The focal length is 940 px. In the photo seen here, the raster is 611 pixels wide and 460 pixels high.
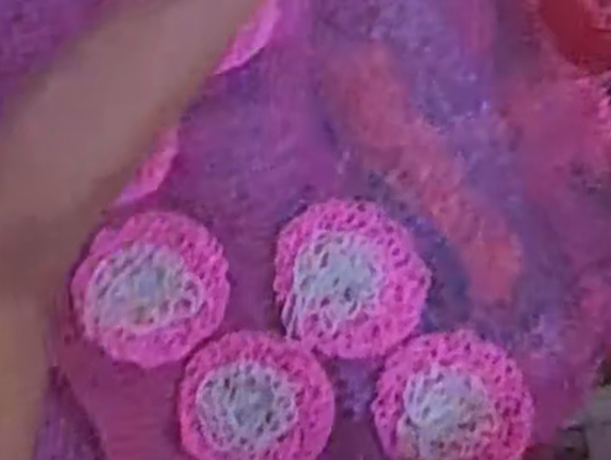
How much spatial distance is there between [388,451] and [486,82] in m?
0.20

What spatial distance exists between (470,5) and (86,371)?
285 mm

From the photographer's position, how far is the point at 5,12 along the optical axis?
0.53 m

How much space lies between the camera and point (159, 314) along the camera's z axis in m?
0.49

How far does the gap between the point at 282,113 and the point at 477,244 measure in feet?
0.42

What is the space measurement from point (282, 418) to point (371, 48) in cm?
20.2

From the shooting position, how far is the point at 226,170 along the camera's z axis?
50.5 centimetres

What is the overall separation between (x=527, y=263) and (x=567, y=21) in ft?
0.44

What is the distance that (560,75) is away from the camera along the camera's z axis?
1.656 feet

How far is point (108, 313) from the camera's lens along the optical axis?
0.49 metres

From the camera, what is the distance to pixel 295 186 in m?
0.51

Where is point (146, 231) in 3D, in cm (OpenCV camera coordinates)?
(-8.5, 0.1, 49.6)

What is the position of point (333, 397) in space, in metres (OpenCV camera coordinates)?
(0.014, 0.086, 0.485)

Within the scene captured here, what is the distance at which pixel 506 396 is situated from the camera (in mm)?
489

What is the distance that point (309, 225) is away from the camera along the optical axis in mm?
497

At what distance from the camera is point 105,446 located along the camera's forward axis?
0.50 meters

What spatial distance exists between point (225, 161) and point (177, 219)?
0.04 metres

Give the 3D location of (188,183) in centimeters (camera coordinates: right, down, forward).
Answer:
(-6.3, -2.5, 50.3)
